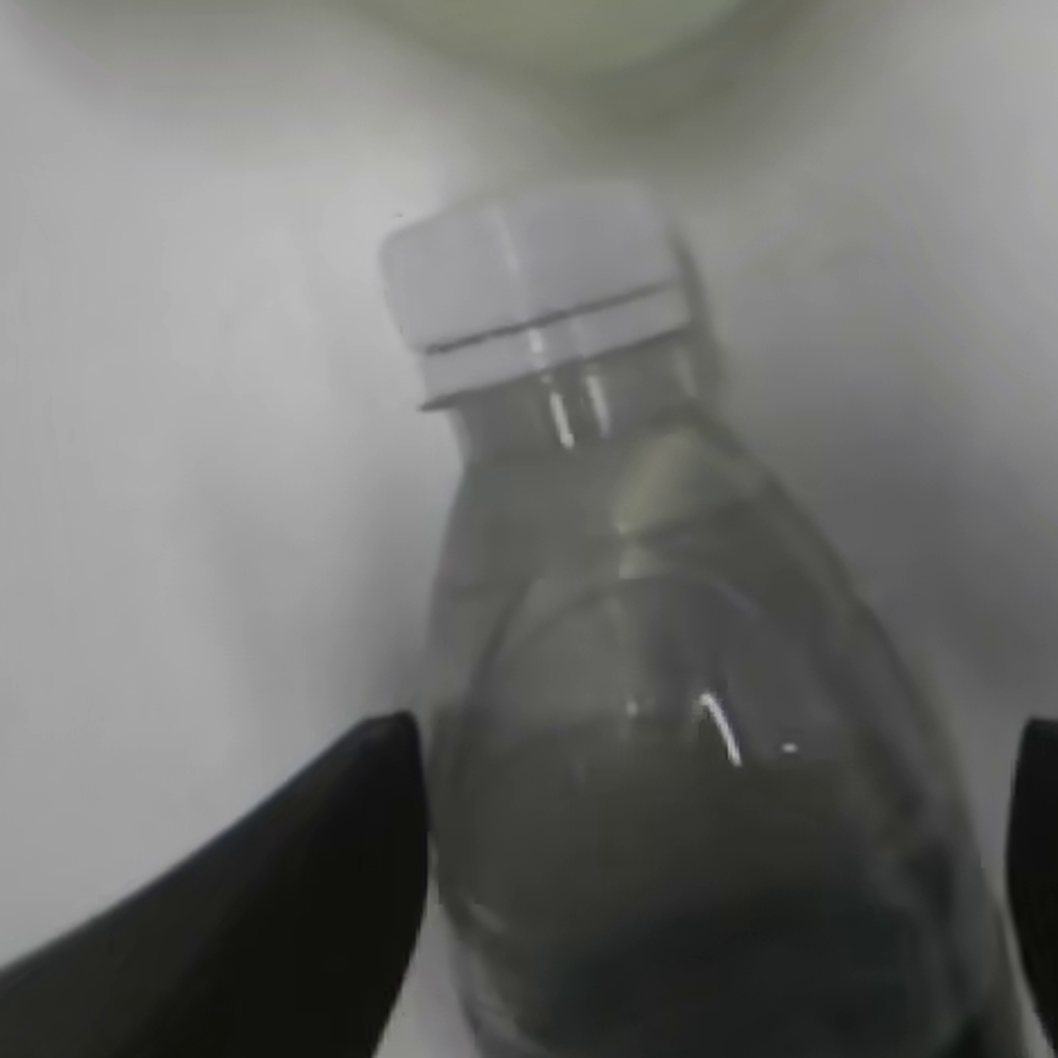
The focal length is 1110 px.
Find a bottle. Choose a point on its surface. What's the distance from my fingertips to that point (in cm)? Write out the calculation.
Where the fingertips would meet: pixel (717, 830), depth: about 12.0 cm
Bottle: pixel (708, 876), depth: about 13.2 cm
Forward = object depth - fingertip depth = 13.2 - 12.0 = 1.2 cm
Right of the fingertips: about -0.1 cm
Down from the fingertips: about 0.9 cm
Total distance = sqrt(forward^2 + right^2 + down^2) = sqrt(1.2^2 + (-0.1)^2 + 0.9^2) = 1.5 cm
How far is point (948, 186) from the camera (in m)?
0.151
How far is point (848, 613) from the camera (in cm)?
15.6
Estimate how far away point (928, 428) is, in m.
0.156
